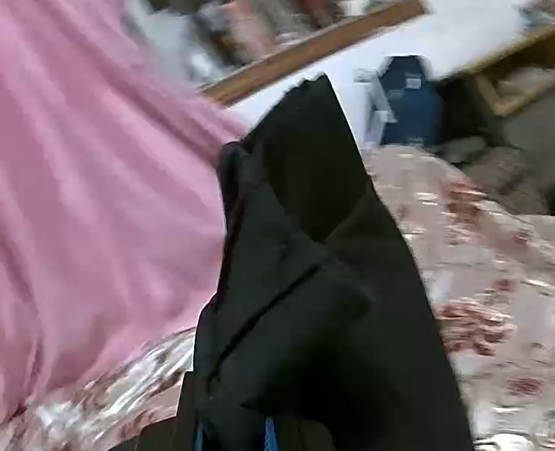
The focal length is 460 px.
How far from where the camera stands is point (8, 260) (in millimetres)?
1061

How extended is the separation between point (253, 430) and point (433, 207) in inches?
33.57

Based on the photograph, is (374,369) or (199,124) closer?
(374,369)

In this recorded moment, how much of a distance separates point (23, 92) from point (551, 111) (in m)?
1.432

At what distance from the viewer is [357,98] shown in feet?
4.342

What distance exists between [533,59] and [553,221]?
0.734m

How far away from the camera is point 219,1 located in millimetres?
1316

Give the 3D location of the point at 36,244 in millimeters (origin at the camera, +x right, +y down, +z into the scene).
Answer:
(-611, 39, 1055)

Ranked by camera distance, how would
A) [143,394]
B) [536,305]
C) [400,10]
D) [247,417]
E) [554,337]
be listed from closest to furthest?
[247,417]
[554,337]
[536,305]
[143,394]
[400,10]

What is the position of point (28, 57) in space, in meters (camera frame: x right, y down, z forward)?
(-0.623, -0.451, 1.005)

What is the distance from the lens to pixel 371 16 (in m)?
1.351

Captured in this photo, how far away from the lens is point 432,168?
0.916 metres

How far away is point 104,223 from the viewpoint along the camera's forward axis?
3.673 feet

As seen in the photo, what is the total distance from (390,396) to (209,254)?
1017mm

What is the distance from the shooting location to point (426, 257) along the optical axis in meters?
0.797

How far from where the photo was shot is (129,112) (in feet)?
3.593

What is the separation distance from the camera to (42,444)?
705 mm

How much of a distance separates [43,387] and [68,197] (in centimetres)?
51.9

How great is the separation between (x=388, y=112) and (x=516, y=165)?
40.9 cm

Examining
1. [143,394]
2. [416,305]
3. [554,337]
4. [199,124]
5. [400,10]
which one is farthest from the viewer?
[400,10]

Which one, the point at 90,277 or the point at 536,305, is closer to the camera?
the point at 536,305

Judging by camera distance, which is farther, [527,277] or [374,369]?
[527,277]

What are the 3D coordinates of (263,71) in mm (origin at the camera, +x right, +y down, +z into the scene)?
(-32, -449, 1285)
